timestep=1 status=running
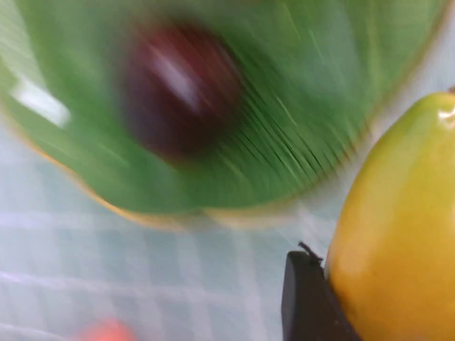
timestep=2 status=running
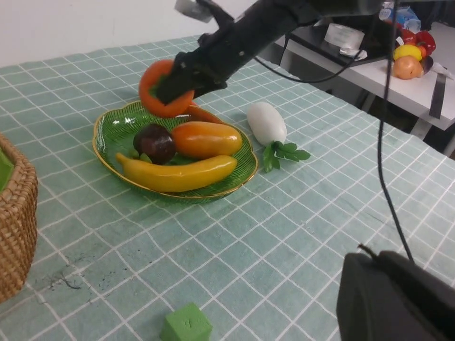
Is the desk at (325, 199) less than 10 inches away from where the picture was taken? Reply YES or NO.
NO
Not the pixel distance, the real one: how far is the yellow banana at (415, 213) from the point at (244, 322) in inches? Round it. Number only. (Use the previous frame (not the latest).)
9
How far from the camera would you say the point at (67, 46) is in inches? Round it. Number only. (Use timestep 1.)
11
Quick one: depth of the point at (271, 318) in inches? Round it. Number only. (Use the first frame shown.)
11
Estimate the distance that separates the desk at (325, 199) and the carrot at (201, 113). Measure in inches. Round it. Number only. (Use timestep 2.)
10
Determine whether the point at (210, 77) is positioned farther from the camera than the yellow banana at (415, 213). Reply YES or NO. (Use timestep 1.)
YES
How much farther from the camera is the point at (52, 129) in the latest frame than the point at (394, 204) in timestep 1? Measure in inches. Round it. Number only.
24
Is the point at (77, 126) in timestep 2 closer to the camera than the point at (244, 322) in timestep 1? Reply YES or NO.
NO
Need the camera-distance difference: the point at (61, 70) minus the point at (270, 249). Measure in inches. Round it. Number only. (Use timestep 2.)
11
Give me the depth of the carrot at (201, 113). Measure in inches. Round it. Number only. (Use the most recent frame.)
30
